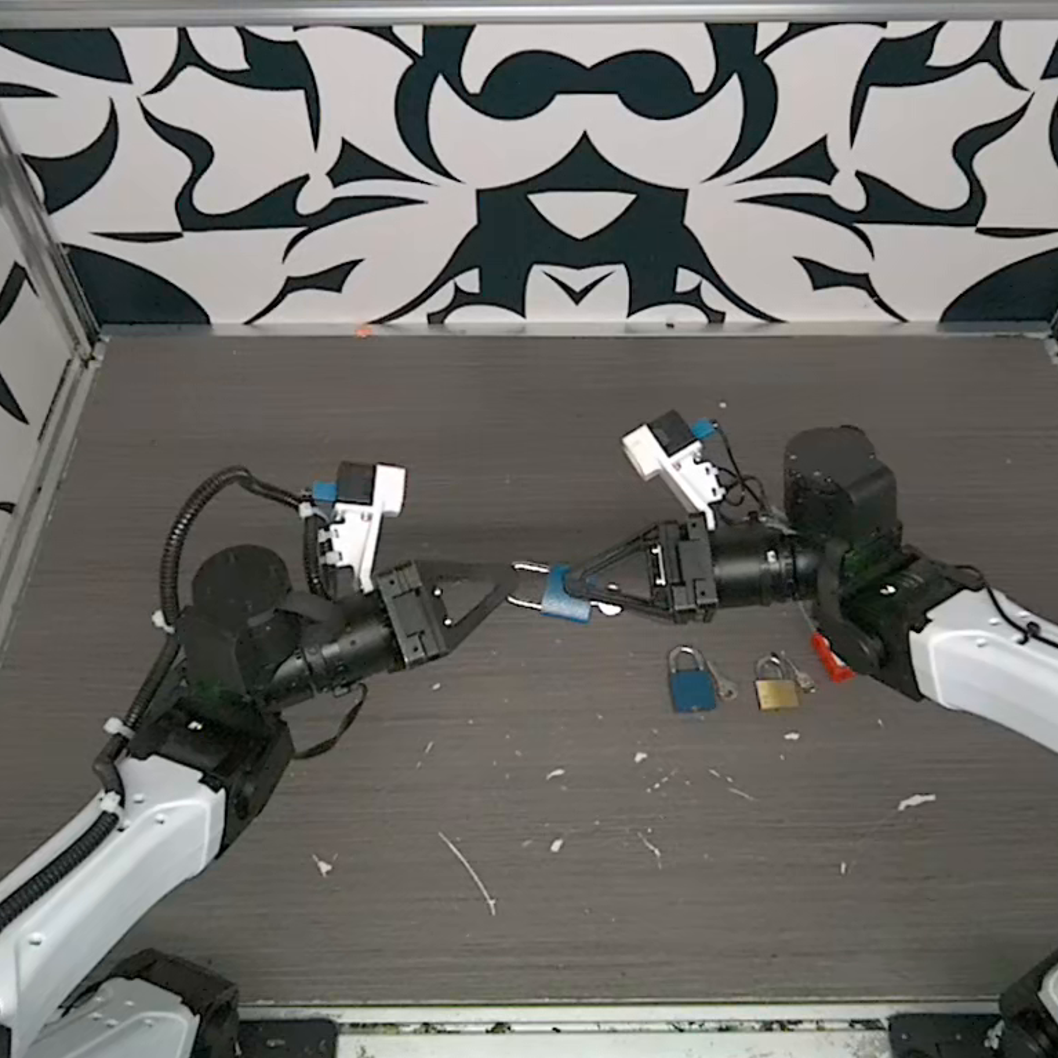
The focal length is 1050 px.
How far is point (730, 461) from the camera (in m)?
0.742
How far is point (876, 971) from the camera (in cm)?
80.8
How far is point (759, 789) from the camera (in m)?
0.898
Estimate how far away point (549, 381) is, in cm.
123.7
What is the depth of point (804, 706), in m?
0.946
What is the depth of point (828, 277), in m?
1.246
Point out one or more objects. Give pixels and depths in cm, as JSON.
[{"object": "right blue padlock", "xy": [691, 693], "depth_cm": 95.7}]
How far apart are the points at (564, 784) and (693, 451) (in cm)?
33.9
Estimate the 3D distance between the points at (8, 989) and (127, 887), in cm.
8.6
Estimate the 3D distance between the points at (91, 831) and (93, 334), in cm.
86.0
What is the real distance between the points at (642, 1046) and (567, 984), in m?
0.069
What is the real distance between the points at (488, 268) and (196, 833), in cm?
78.5
